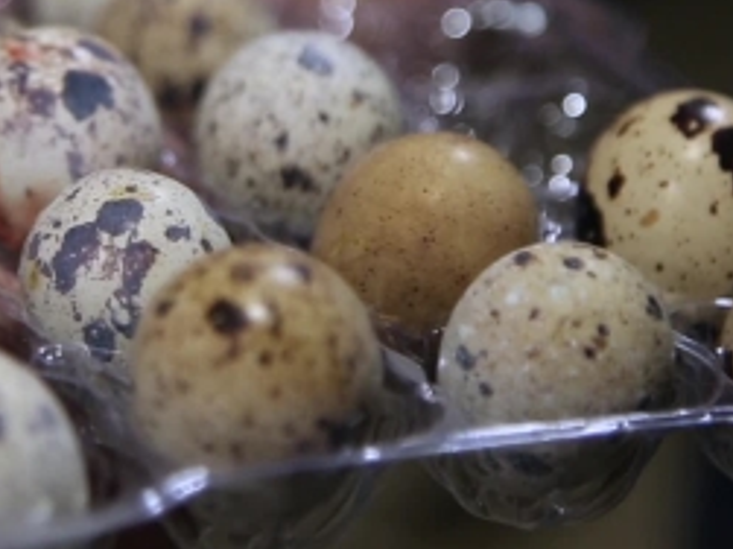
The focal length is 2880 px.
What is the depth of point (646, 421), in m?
0.31
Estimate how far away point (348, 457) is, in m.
0.30
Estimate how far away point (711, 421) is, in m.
0.31
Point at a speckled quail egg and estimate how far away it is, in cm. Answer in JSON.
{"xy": [553, 375], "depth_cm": 30.9}
